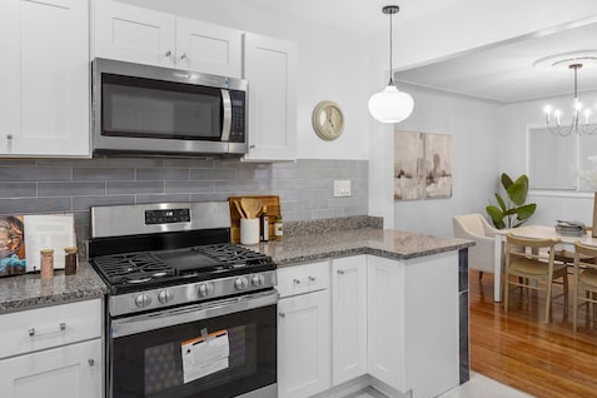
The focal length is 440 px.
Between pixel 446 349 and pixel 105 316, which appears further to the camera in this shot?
pixel 446 349

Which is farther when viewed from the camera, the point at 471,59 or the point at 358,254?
the point at 471,59

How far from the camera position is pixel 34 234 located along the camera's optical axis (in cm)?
204

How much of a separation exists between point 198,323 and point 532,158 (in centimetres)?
622

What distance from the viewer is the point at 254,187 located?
2.95 meters

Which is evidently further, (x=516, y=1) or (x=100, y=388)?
(x=516, y=1)

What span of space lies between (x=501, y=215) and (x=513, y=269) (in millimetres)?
2177

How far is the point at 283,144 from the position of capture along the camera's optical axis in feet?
8.93

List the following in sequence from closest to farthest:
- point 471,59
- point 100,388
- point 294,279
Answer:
point 100,388 → point 294,279 → point 471,59

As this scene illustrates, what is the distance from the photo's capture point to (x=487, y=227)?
5.43 metres

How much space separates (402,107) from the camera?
274 cm

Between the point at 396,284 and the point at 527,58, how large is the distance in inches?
126

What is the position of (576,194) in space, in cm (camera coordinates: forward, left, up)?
(603, -396, 6)

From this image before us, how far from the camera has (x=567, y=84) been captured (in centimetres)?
542

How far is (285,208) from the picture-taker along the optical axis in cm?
309

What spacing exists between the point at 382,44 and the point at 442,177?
302 cm

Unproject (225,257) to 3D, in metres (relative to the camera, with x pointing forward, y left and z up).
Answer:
(2.22, 0.36, -0.29)

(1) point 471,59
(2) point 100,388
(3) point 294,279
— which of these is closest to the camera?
(2) point 100,388

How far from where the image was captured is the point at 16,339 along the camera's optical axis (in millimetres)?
1625

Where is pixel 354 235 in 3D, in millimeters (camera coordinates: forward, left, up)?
(3061, -398, -259)

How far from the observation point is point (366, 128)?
3.55m

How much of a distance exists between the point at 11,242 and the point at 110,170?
62cm

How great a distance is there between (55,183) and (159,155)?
1.68ft
